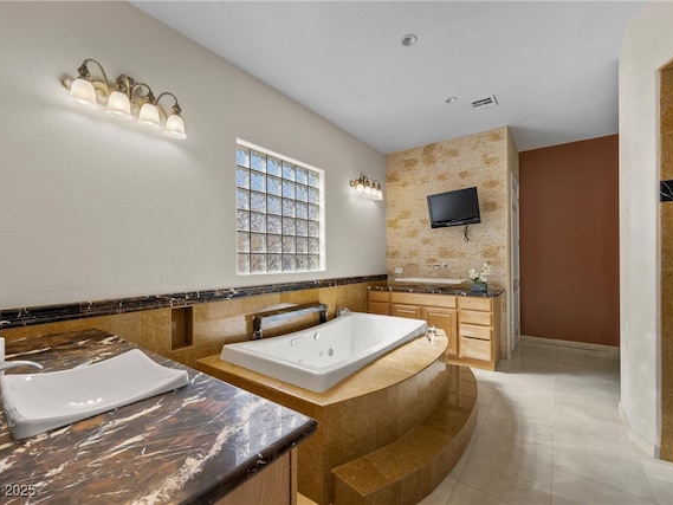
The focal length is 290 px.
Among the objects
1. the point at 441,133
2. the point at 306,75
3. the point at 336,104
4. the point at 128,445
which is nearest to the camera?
the point at 128,445

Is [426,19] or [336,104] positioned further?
[336,104]

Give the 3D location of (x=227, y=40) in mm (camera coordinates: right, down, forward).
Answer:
(-799, -1566, 2209)

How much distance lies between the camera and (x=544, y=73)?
2519 millimetres

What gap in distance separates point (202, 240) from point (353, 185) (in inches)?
83.8

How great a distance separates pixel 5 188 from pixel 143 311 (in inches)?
35.0

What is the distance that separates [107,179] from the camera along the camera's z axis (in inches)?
70.9

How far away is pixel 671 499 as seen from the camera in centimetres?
150

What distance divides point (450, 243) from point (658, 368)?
244 cm

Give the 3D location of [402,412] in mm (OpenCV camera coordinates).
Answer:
(421, 1006, 1842)

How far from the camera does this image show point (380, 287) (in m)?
4.12

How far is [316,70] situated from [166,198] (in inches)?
63.8

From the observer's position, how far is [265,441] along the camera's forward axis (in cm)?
71

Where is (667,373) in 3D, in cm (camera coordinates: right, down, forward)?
(209, 76, 177)

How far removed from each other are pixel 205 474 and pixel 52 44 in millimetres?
2244

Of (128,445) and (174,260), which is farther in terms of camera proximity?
(174,260)

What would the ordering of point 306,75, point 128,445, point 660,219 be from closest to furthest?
point 128,445 → point 660,219 → point 306,75

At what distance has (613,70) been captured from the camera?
96.4 inches

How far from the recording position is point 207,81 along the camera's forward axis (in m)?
2.30

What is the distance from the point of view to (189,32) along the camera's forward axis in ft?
7.04

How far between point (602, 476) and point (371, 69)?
128 inches

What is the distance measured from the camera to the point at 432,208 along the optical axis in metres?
3.98

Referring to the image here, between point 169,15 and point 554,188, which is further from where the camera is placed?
point 554,188
